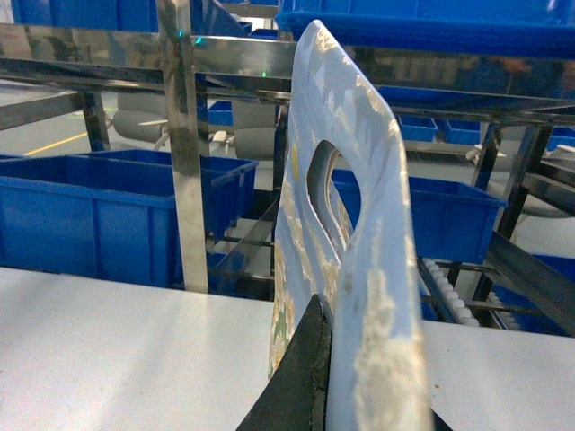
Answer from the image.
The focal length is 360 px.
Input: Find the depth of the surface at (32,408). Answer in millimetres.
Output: Its depth is about 378 millimetres.
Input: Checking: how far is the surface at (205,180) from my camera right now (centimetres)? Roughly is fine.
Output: About 47 centimetres.
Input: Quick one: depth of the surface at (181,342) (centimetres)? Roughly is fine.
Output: 46 centimetres or so.
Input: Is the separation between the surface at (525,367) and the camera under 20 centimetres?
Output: No.
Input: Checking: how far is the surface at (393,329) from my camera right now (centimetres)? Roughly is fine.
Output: Close to 6 centimetres.
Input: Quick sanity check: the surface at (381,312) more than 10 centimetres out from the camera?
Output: No.
